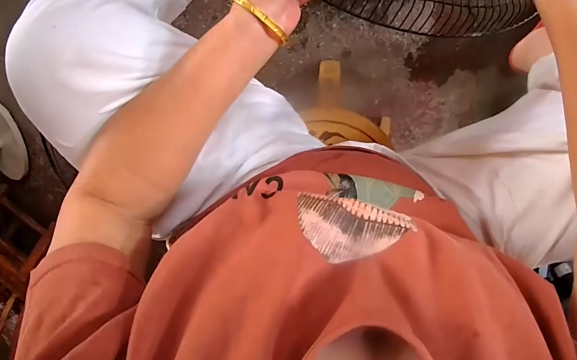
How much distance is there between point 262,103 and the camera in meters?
0.403

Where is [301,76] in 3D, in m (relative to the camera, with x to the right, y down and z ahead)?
(0.025, -0.216, 0.693)

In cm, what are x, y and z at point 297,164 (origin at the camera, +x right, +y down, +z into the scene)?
(1.0, -1.6, 35.6)

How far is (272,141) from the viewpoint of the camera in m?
0.402

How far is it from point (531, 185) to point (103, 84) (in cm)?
42.9

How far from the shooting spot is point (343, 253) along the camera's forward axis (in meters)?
0.223

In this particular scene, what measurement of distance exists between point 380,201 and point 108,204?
0.233 metres

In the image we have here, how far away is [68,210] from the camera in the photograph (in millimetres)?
240

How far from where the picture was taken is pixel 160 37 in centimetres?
31.2

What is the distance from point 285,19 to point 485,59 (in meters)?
0.532

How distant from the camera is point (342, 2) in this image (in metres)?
0.595

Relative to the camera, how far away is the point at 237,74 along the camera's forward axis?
269mm

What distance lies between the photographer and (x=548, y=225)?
282 mm

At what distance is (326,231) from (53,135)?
0.276m

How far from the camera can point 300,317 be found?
0.182 m

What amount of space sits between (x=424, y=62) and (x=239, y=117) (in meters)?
0.456

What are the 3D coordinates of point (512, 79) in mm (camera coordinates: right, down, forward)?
(485, -209, 605)
